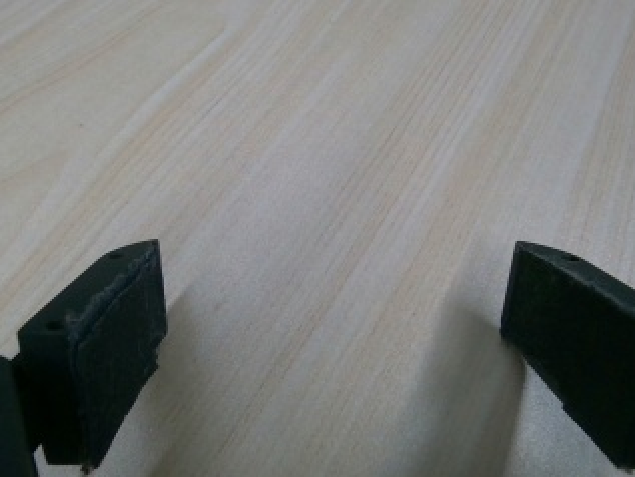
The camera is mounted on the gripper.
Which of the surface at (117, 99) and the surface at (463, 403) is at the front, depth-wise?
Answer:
the surface at (463, 403)
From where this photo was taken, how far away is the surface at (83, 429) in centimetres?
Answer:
6.0 centimetres
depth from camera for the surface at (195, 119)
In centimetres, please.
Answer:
13.5 centimetres
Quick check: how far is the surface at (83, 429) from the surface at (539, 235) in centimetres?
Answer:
11.6 centimetres
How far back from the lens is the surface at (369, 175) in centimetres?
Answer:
12.8 centimetres
